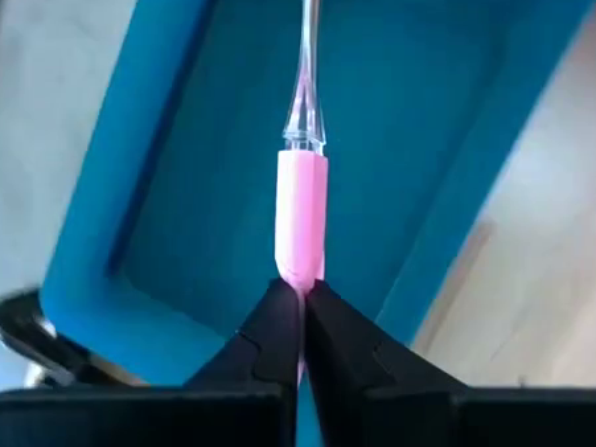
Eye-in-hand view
### Which has the larger depth value, point (204, 187) or the pink-handled utensil at (299, 220)?
Point (204, 187)

### What's the range from the camera to point (324, 400)?
~0.081 metres

### How far away from the viewer does point (455, 213) sit?
~0.225 metres

